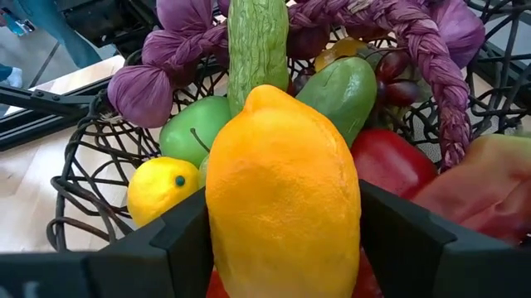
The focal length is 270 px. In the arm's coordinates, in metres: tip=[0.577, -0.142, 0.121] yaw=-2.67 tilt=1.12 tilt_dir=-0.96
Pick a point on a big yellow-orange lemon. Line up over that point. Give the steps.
Big yellow-orange lemon: at (282, 199)
Spot straight below the gripper: (291, 195)
Offset right in the image ~ 0.003 m
Offset up in the image ~ -0.018 m
Image right, in the arm's axes = (cos(yaw), sin(yaw)) = (cos(-2.67), sin(-2.67)) = (-0.891, -0.454)
Image up, in the arm's axes = (-sin(yaw), cos(yaw)) = (0.454, -0.891)
Move = offset right * image right + offset up * image up = 0.003 * (-0.891, -0.454) + (-0.018) * (0.454, -0.891) = (-0.011, 0.015) m
New position = tip + move = (0.577, -0.142) + (-0.011, 0.015) = (0.566, -0.127) m
Length of the move = sqrt((-0.011)**2 + 0.015**2) = 0.019 m
Lined up to begin with (within 0.02 m)? 0.019 < 0.02, so yes
